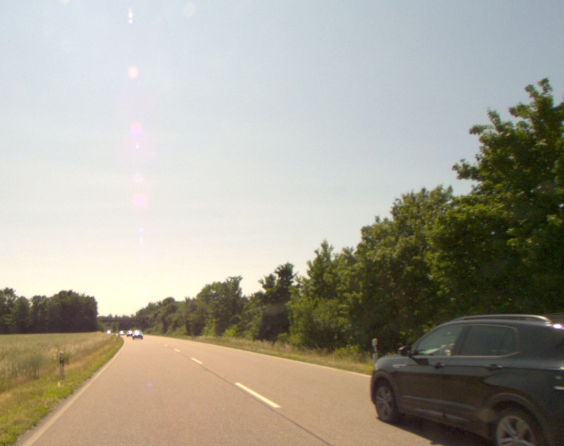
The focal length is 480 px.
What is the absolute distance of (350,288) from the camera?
80.5 feet

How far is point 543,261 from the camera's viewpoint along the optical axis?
13.2 m

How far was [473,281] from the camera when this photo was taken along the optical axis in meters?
15.5

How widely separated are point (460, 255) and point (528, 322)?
2.41m

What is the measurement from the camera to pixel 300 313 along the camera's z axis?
3088 cm

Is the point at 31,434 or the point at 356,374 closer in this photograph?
the point at 31,434

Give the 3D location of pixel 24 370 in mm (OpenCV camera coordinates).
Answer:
(-9356, 5167, 15391)

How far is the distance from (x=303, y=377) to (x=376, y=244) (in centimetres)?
1137

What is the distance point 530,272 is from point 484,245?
2.35 meters

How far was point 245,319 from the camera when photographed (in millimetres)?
53727

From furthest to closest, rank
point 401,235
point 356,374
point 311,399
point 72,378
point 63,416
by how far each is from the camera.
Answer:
point 401,235
point 356,374
point 72,378
point 311,399
point 63,416

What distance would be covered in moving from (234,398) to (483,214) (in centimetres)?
788

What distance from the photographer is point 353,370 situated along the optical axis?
1690 cm

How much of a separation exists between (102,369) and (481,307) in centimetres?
1362

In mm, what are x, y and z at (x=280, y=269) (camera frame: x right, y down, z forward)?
(-382, 4094, 43715)

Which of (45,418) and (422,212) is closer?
(45,418)

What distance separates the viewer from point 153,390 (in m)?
12.0

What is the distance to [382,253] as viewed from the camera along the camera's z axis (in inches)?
910

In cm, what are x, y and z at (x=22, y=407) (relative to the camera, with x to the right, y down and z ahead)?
(-530, 371, 850)

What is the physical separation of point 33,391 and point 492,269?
13074 mm

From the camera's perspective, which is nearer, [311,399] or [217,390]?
[311,399]

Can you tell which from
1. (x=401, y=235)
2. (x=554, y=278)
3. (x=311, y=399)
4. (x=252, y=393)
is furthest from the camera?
(x=401, y=235)

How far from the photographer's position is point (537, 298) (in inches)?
559
